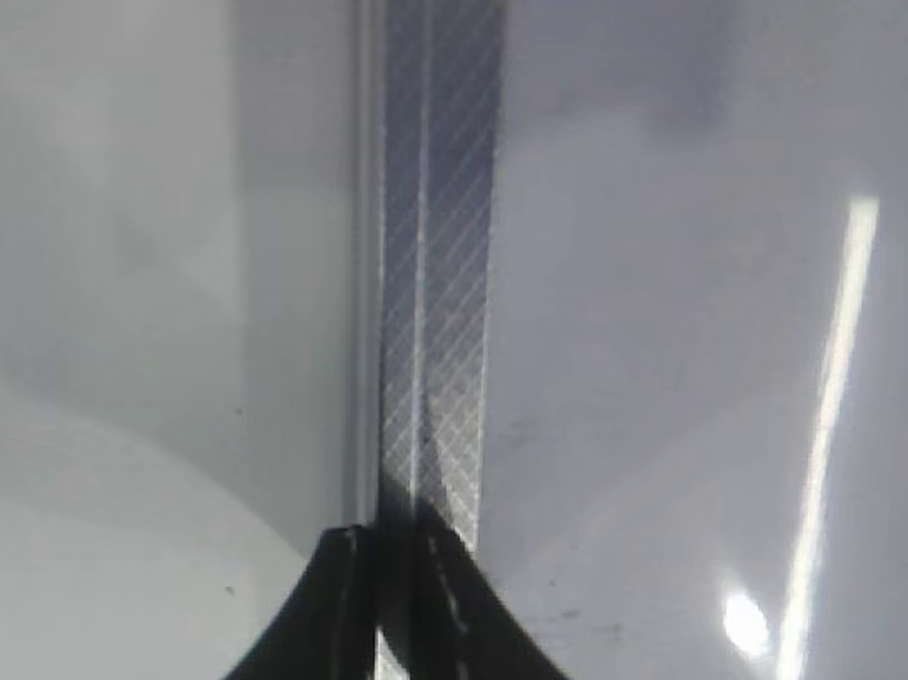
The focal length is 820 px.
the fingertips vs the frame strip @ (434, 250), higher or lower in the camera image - Lower.
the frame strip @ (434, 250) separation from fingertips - 5.4 cm.
